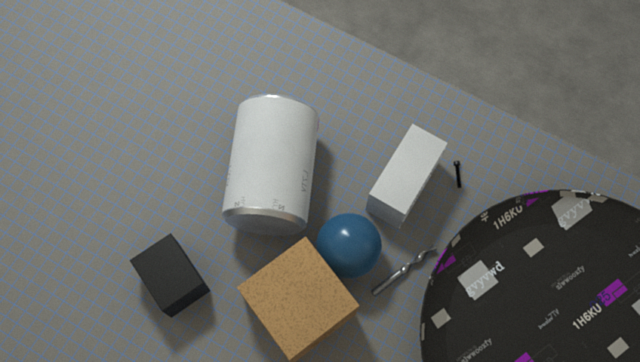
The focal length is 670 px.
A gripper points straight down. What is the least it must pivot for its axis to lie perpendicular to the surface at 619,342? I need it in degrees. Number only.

0

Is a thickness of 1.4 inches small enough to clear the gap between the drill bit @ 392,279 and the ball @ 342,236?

no

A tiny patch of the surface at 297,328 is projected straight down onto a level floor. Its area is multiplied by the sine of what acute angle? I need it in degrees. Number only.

90

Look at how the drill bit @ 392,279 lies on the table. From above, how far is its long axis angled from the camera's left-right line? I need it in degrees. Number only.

37

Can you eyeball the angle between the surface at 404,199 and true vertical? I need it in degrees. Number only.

90

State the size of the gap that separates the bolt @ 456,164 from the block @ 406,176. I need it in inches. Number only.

0.5

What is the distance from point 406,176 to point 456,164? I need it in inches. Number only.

2.9

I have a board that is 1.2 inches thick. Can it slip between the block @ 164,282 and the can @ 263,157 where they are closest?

yes

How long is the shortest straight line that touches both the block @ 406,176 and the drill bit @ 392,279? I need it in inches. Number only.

1.1

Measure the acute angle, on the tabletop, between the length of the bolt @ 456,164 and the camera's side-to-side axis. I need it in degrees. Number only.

88

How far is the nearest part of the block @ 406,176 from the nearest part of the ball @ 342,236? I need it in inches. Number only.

0.6

